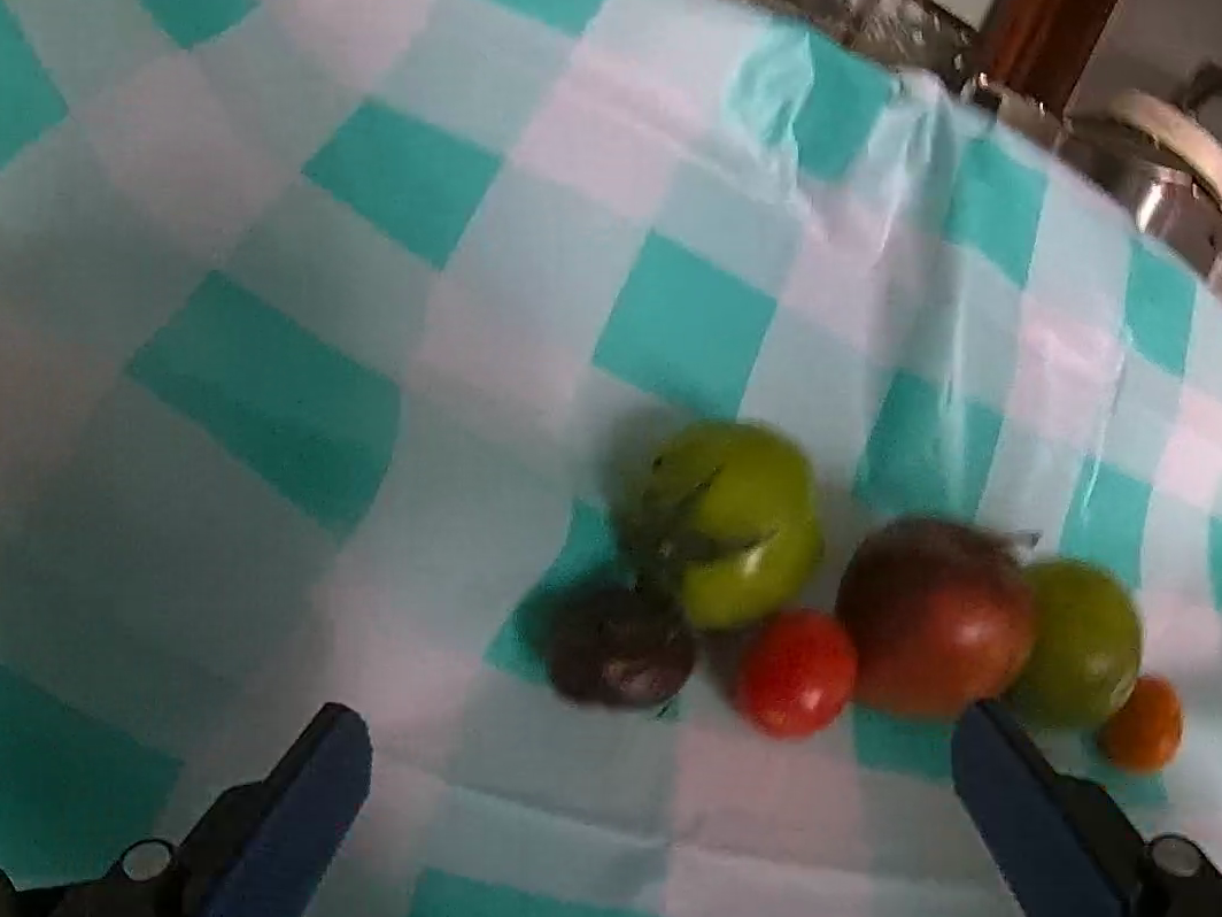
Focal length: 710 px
[request] If the photo were rotated 90 degrees clockwise, would the lid appear above or below the reddish-brown apple?
[a] above [b] below
[reply] b
[request] To stop the small red tomato @ (795, 673) from being pushed sideways into the lid, which side of the small red tomato @ (795, 673) should a stopper go on, left or right, as the camera sees it?
[a] right [b] left
[reply] a
[request] If a cloth were dragged sideways across the view toward the right, which would be the final one it met, the reddish-brown apple or the dark purple fruit @ (617, 645)?
[a] the dark purple fruit [b] the reddish-brown apple
[reply] b
[request] If the two objects were slid sideways until they lined up along the camera's line of sight, which would block the other from view, the small red tomato @ (795, 673) or the lid?
[a] the small red tomato [b] the lid
[reply] a
[request] Should the operator aim the camera further left or right to push the small red tomato @ (795, 673) out of the frame sooner?
[a] left [b] right
[reply] a
[request] Someone says the reddish-brown apple is nearer to the camera than the lid. Are they right?
[a] yes [b] no
[reply] a
